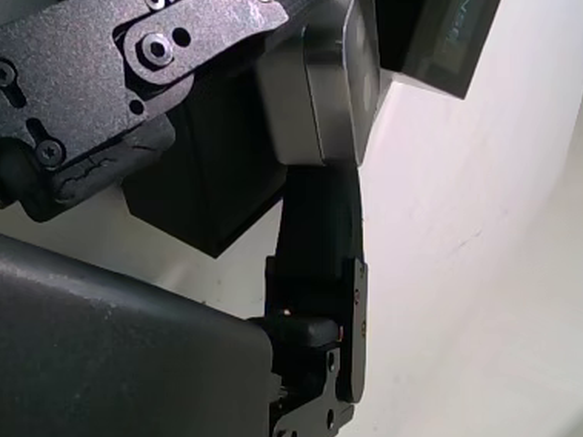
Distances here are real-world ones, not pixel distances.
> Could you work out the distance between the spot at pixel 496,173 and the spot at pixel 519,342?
21.3 inches
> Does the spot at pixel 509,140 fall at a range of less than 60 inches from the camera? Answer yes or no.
Yes
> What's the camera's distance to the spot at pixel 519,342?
41.3 inches
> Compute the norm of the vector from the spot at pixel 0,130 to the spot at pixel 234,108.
3.2 inches
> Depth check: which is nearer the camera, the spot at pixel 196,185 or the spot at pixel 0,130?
The spot at pixel 0,130
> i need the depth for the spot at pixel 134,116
3.4 inches
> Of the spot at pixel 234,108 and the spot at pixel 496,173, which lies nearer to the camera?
The spot at pixel 234,108
